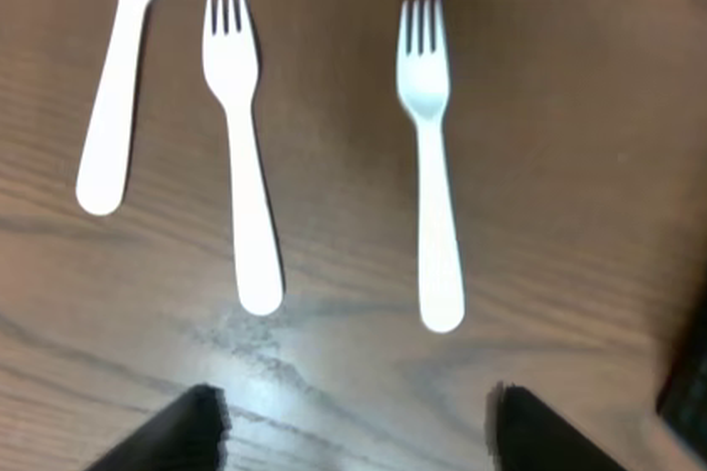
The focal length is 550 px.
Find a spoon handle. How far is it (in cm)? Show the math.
Pixel: (106, 150)
Opposite edges: (95, 214), (131, 0)
Apparent span = √((131 − 95)² + (214 − 0)²) = 217 px
Actual span ≈ 10.6 cm
Distance from the camera = focal length × actual span / apparent span = 550 × 10.6 / 217 = 26.9 cm
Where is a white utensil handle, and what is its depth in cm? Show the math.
Pixel: (440, 256)
Opposite edges: (434, 123), (443, 331)
Apparent span = √((443 − 434)² + (331 − 123)²) = 208 px
Actual span ≈ 10.6 cm
Distance from the camera = focal length × actual span / apparent span = 550 × 10.6 / 208 = 28.0 cm
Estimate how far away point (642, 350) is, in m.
0.285
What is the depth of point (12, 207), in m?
0.271
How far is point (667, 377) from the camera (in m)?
0.286
